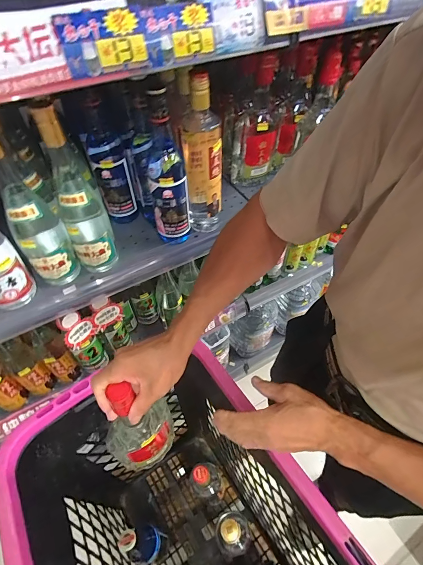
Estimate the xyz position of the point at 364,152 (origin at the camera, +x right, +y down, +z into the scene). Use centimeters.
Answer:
(12.8, -10.9, 26.1)

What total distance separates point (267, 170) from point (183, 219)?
267mm

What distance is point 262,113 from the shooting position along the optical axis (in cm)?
60.9

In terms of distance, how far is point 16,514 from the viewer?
0.425m

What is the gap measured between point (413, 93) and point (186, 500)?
0.927 metres

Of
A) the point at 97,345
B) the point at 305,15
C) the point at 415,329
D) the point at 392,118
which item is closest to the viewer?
the point at 392,118

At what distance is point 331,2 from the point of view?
413mm

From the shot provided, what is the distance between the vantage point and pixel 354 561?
377 millimetres

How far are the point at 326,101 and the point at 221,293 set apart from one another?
473 millimetres

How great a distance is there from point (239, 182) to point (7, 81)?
1.629 feet

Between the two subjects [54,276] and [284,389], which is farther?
[54,276]

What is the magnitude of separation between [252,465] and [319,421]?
28.7cm

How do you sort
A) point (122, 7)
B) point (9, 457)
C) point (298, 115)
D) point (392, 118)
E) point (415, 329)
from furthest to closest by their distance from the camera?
point (298, 115) → point (9, 457) → point (122, 7) → point (415, 329) → point (392, 118)

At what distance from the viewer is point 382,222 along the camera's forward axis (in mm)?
260

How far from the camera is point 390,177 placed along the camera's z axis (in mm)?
245

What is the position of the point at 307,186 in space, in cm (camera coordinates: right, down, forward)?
(9.9, -9.9, 32.1)

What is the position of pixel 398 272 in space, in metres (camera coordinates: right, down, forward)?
(0.156, -0.008, 0.258)

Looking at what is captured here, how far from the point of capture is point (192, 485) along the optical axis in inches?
32.30

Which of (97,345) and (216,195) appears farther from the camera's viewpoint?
(97,345)

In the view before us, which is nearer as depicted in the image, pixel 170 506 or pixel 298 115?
pixel 298 115

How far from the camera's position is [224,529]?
536 millimetres

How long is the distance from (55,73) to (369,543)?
4.650 feet

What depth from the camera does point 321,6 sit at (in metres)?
0.409
